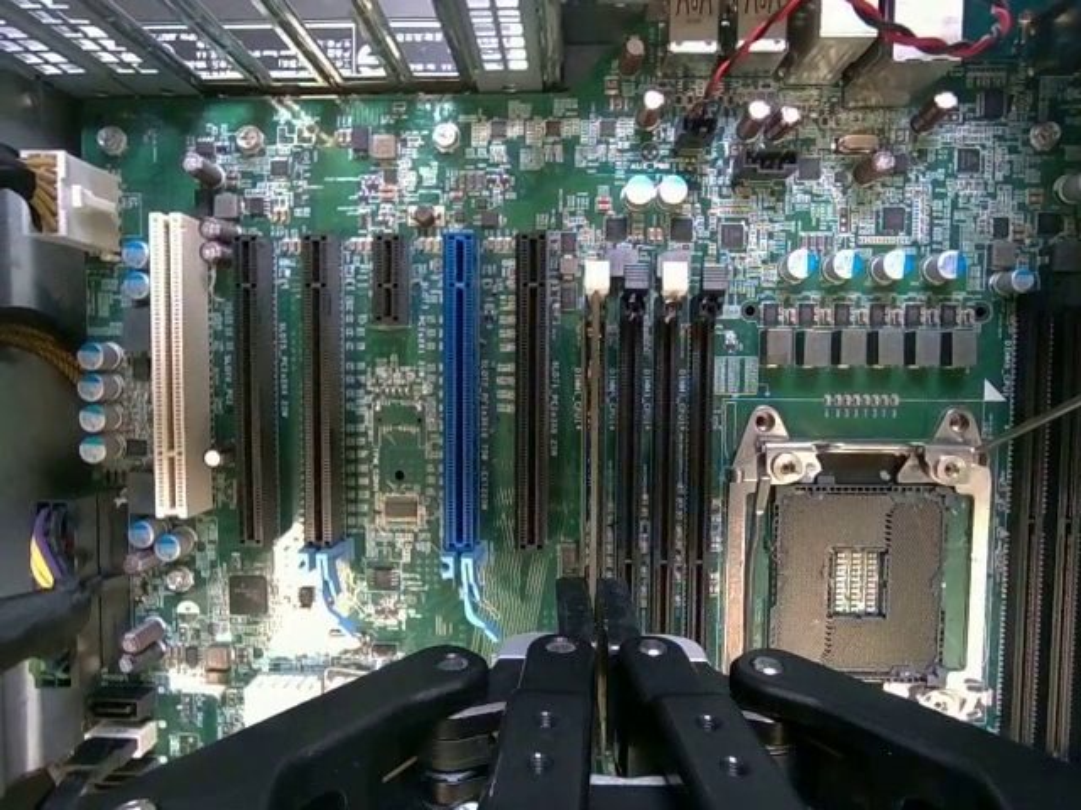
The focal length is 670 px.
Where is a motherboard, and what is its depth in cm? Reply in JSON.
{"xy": [467, 350], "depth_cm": 18.9}
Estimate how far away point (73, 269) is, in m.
0.197
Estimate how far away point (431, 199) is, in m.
0.196
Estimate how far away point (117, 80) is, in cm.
18.7
